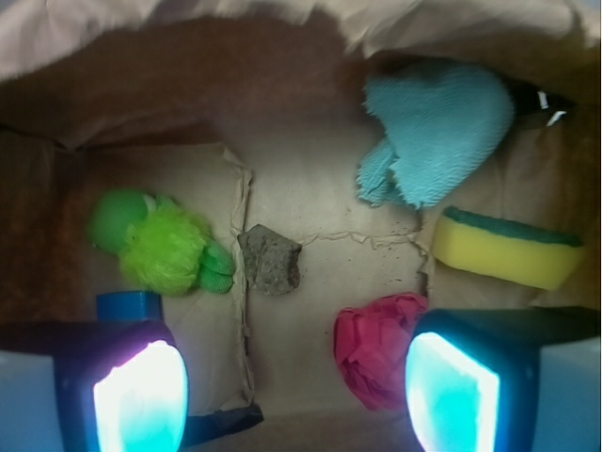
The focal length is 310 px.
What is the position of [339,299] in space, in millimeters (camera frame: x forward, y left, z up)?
(181, -31, -41)

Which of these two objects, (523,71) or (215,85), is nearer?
(523,71)

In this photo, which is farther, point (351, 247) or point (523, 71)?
point (351, 247)

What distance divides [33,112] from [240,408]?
0.177m

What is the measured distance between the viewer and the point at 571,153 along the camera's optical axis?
14.1 centimetres

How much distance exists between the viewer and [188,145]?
17.8 centimetres

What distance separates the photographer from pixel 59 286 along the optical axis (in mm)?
166

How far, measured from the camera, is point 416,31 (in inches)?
3.10

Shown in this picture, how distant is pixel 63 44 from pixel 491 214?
0.207 metres

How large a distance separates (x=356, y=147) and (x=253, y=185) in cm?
6.6

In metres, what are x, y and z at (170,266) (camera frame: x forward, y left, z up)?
(0.146, 0.055, -0.017)

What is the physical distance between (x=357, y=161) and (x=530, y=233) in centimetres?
9.6

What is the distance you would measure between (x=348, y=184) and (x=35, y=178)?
0.540 ft

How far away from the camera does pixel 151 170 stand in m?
0.177

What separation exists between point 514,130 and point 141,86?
0.193m

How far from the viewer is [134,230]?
14.6 centimetres

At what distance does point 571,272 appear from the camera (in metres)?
0.134

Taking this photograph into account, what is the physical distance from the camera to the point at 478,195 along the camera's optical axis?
6.88 inches

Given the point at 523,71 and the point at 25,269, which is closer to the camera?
the point at 523,71

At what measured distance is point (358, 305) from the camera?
181 mm

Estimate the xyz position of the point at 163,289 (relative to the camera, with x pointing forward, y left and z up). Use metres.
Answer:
(0.150, 0.060, -0.029)
